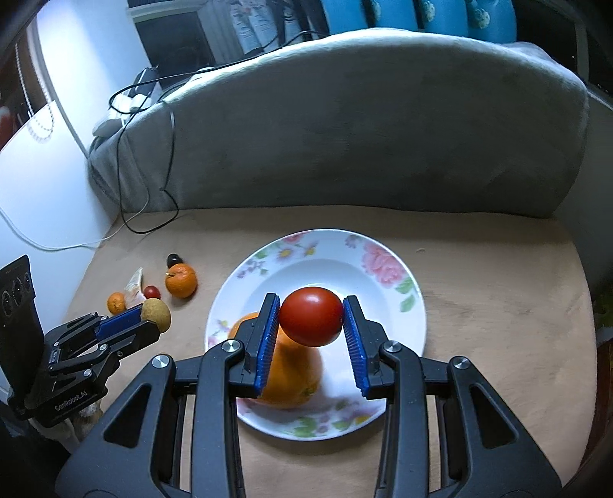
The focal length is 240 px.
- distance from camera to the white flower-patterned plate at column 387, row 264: 0.184 meters
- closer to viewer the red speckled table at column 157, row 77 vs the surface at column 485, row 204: No red speckled table in this image
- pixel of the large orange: column 295, row 379
